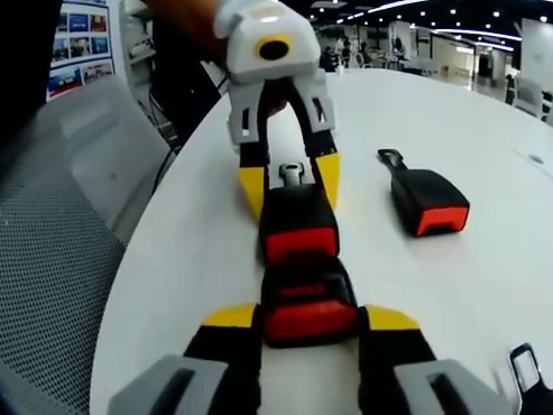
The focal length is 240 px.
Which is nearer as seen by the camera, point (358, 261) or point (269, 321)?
point (269, 321)

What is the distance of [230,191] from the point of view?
10.01 inches

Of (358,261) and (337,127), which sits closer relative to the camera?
(358,261)

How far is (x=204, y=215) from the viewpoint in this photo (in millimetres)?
224

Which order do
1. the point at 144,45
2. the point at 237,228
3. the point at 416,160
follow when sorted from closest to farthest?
the point at 237,228 → the point at 416,160 → the point at 144,45

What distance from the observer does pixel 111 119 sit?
26.0 cm

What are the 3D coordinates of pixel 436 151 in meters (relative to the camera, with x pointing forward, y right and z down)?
(0.268, 0.220, -0.078)

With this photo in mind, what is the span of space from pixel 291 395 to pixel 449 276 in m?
0.12

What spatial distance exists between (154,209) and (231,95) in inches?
6.04

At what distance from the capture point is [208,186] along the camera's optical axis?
27.0cm

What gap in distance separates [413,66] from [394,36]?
0.95 metres

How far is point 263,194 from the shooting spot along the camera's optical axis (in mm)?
191

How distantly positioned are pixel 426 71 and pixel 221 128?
235.87 inches

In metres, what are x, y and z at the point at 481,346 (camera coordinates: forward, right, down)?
(0.079, 0.114, 0.082)

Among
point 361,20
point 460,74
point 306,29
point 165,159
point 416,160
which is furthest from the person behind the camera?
point 361,20

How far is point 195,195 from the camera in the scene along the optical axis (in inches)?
10.13

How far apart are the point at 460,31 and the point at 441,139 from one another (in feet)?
20.89

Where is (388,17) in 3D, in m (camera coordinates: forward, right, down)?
(3.989, 2.617, -4.771)

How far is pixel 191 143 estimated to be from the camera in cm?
42.2

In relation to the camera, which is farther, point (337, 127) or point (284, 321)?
point (337, 127)

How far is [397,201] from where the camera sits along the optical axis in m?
0.19

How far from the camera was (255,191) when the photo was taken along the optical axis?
0.629ft

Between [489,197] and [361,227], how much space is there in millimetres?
157
